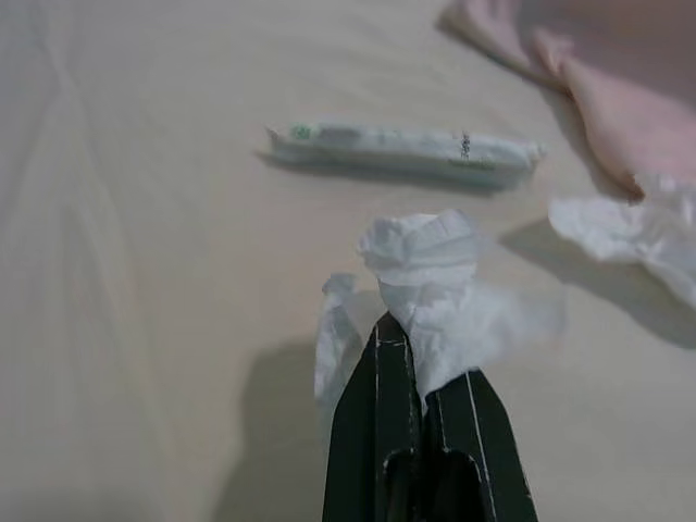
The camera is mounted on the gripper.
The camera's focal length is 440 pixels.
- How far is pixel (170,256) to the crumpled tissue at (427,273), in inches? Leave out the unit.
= 5.2
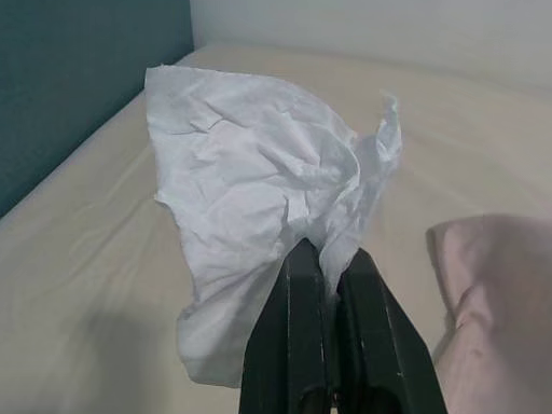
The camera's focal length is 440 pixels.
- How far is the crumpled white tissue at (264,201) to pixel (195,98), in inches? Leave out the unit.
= 1.5
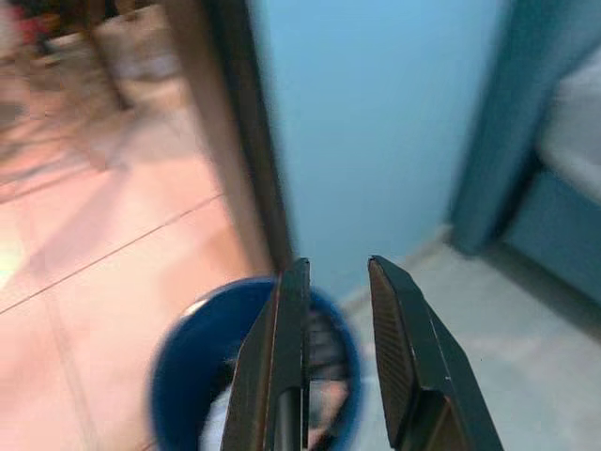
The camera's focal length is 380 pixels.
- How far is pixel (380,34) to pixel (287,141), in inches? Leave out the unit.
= 6.2
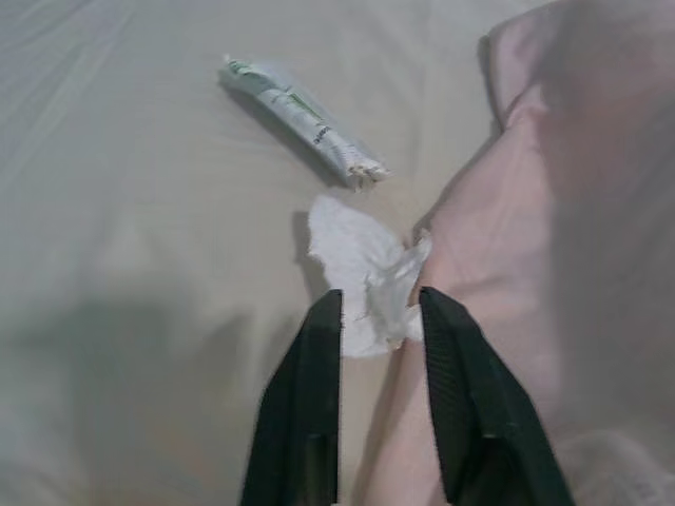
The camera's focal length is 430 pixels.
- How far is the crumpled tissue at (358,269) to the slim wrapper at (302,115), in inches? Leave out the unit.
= 4.4
